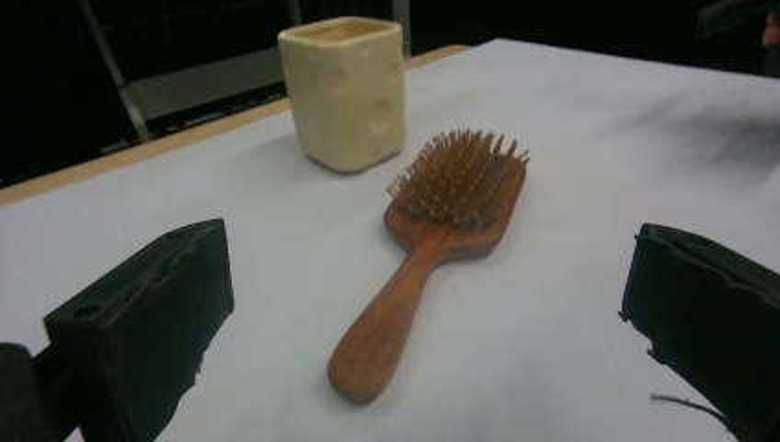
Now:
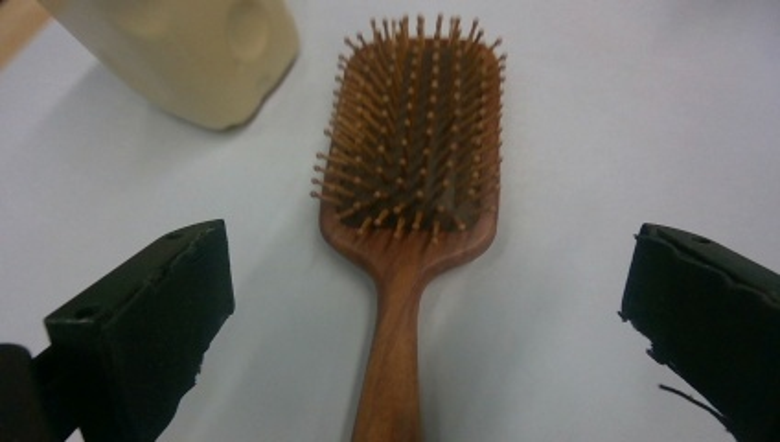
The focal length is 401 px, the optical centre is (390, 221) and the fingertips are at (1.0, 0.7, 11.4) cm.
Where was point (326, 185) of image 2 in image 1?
[398, 190]
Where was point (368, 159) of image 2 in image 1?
[427, 182]
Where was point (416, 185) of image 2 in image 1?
[453, 201]
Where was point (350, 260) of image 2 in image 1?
[395, 240]
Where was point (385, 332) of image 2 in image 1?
[400, 273]
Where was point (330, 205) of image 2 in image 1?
[396, 202]
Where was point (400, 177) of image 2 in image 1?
[443, 194]
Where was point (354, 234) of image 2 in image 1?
[404, 220]
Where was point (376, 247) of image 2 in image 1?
[417, 227]
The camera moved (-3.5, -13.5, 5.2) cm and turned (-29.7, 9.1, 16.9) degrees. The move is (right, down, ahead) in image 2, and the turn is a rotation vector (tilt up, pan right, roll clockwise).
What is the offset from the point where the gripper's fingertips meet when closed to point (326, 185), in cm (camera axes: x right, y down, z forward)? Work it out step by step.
In image 1: (398, 190)
Lens distortion: small
With the camera's turn undone = (398, 190) rotated by (29.7, -9.1, -16.9) degrees = (281, -40)
Disparity in y = -40 − 185 = -225 px
Pixels from centre = -40 − 221 = -261 px
Depth = (focal length × move down − pixels from centre × move ahead) / disparity = (401 × (-13.5) − (-261) × 5.2) / (-225) = (-5413.5 − (-1357.2)) / (-225) = -4056.3 / (-225) = 18.0 cm
Right of the camera = (x − centre x) × depth / focal length = (326 − 390) × 18.0 / 401 = -2.9 cm
Down from the camera = (y − centre y) × depth / focal length = (185 − 221) × 18.0 / 401 = -1.6 cm
From the fingertips = (right, down, depth) − fingertips = (-2.9, -1.6, 18.0) − (1.0, 0.7, 11.4) = (-3.9, -2.3, 6.6) cm
Would closing now pinch that exact spot? no
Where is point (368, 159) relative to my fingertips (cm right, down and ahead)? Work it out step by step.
In image 1: (427, 182)
Lens distortion: small
With the camera's turn undone = (427, 182) rotated by (29.7, -9.1, -16.9) degrees = (312, -61)
Disparity in y = -61 − 159 = -220 px
Pixels from centre = -61 − 221 = -282 px
Depth = (focal length × move down − pixels from centre × move ahead) / disparity = (401 × (-13.5) − (-282) × 5.2) / (-220) = (-5413.5 − (-1466.4)) / (-220) = -3947.1 / (-220) = 17.9 cm
Right of the camera = (x − centre x) × depth / focal length = (368 − 390) × 17.9 / 401 = -1.0 cm
Down from the camera = (y − centre y) × depth / focal length = (159 − 221) × 17.9 / 401 = -2.8 cm
From the fingertips = (right, down, depth) − fingertips = (-1.0, -2.8, 17.9) − (1.0, 0.7, 11.4) = (-2.0, -3.5, 6.5) cm
Would closing now pinch that exact spot? no
